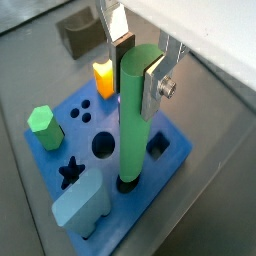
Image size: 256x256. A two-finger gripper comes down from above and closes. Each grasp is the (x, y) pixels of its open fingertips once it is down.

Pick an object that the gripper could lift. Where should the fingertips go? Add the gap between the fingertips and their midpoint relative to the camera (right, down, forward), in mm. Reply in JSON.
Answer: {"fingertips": [[58, 231], [110, 177]], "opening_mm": 71, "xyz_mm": [-45, 64, 180]}

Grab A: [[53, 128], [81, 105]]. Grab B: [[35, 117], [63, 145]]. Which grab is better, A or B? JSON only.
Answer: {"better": "B", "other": "finger_hits_object"}

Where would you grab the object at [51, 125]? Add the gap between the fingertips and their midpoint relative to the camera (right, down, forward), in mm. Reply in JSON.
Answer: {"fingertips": [[33, 144], [62, 118]], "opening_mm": 59, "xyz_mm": [-137, 2, 279]}

